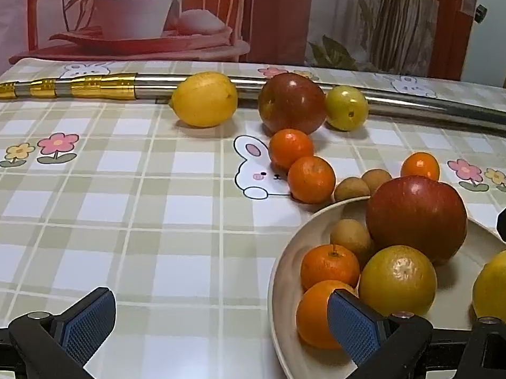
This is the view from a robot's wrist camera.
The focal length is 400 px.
1. If you're looking at the lemon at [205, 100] in the image and want to look at the dark apple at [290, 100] next, which way do you shift your gaze, left or right?
right
2. Two claims: the dark apple is to the left of the lemon, or the dark apple is to the right of the lemon, from the camera's view. Which direction appears in the false claim: left or right?
left
